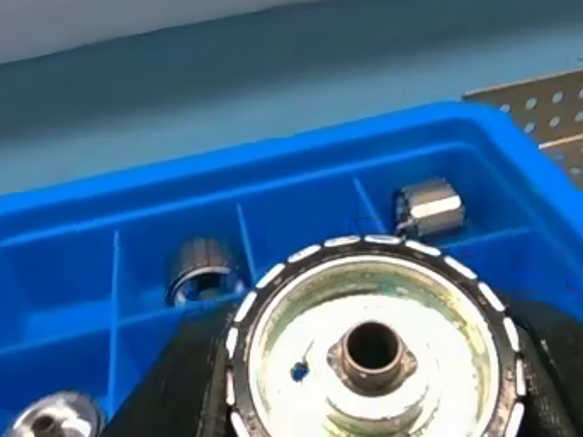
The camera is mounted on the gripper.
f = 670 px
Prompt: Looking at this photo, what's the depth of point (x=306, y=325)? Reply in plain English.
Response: From where the picture was taken, point (x=306, y=325) is about 8.7 cm away.

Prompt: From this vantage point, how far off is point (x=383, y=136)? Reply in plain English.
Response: The picture puts point (x=383, y=136) at a depth of 27.8 cm.

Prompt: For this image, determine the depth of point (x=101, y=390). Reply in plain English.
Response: Point (x=101, y=390) lies at roughly 24.1 cm from the camera.

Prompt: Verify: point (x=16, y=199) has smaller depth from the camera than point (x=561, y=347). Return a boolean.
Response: False

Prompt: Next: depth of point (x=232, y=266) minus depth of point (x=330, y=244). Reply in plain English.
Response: From the camera, point (x=232, y=266) is more distant than point (x=330, y=244) by 17.7 cm.

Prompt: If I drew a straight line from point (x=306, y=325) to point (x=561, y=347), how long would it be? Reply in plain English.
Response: The straight-line distance between point (x=306, y=325) and point (x=561, y=347) is 3.1 cm.

